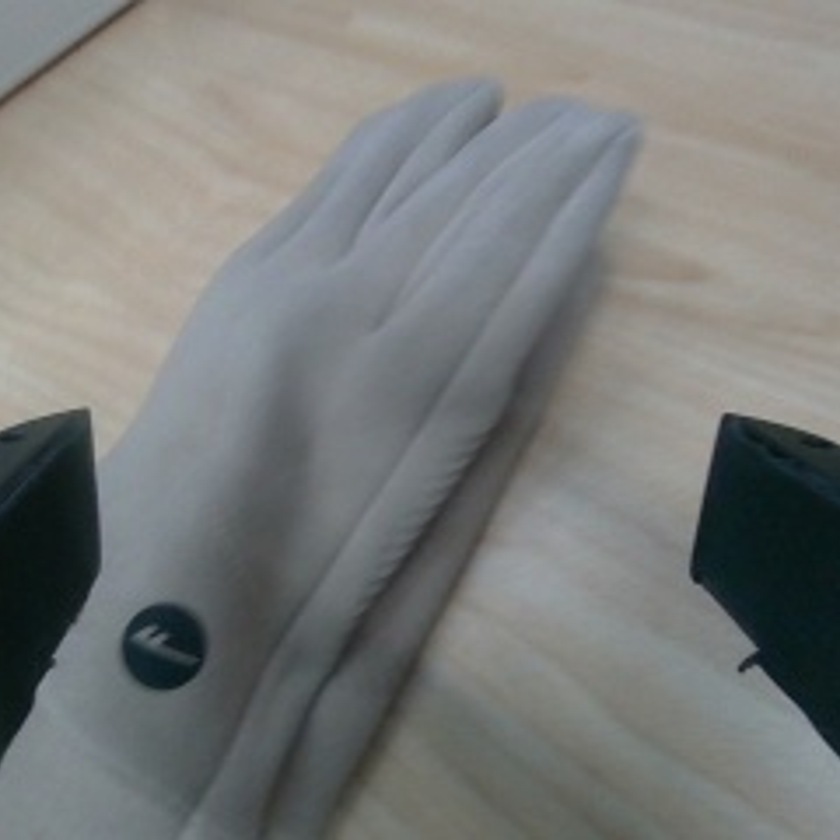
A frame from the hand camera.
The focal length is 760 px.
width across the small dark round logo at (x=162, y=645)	1.5 cm.
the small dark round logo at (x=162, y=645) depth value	14.2 cm.
